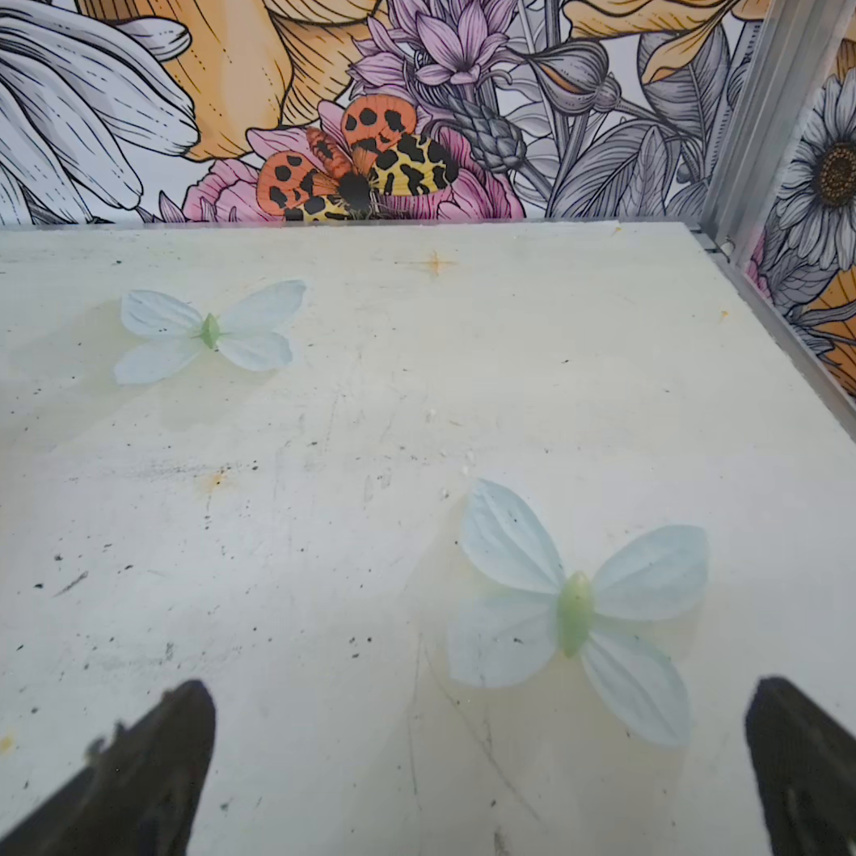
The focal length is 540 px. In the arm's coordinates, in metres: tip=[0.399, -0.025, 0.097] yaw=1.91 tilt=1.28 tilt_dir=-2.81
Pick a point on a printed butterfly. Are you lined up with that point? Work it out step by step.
Printed butterfly: pixel (393, 160)
Going straight down, the gripper lands at: (467, 815)
Error right in the picture ≈ -0.065 m
Error up in the picture ≈ 0.383 m
Picture right, in the arm's axes = (cos(yaw), sin(yaw)) = (cos(1.91), sin(1.91)) = (-0.333, 0.943)
Picture up, in the arm's axes = (-sin(yaw), cos(yaw)) = (-0.943, -0.333)
Move = error right · picture right + error up · picture up = -0.065 · (-0.333, 0.943) + 0.383 · (-0.943, -0.333) = (-0.340, -0.189) m
Goal = tip + move = (0.399, -0.025) + (-0.340, -0.189) = (0.059, -0.214) m
Length of the move = √((-0.340)² + (-0.189)²) = 0.389 m
Lined up (within 0.02 m)? 0.389 ≥ 0.02, so no
